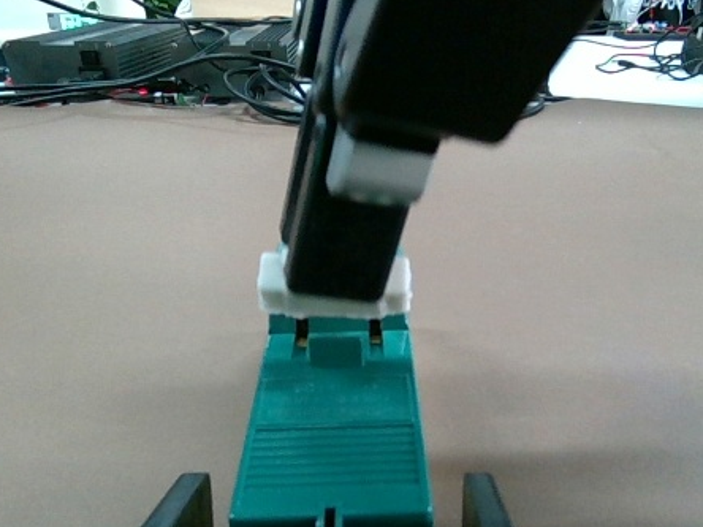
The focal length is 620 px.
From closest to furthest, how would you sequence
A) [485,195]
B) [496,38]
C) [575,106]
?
[496,38]
[485,195]
[575,106]

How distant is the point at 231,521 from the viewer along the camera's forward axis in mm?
125

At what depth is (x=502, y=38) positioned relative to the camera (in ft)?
0.33

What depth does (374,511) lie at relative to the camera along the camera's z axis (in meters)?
0.12

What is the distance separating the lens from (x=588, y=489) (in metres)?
0.16

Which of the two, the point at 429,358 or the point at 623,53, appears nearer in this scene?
the point at 429,358

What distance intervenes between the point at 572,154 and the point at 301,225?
0.37 meters

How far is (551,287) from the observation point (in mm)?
270

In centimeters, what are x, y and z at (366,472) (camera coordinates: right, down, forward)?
(0.3, 4.7, 13.4)

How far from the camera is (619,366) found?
215 millimetres

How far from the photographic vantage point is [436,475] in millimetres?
172

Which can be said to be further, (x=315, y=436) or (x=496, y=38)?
(x=315, y=436)

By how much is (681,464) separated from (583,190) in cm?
24.2

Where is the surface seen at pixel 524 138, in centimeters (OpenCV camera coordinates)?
(14.0, -10.1, 49.3)

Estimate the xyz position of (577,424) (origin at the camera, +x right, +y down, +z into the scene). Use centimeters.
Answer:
(7.2, 5.1, 18.8)

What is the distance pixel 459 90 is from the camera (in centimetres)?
10.7

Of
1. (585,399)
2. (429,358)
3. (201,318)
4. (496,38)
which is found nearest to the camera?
(496,38)

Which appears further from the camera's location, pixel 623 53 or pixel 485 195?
pixel 623 53

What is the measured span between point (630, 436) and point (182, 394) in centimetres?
14.7

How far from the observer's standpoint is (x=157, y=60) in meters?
0.70

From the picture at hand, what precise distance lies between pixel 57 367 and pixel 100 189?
0.20 meters

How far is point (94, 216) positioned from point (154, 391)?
185mm

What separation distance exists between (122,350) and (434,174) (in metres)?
0.25
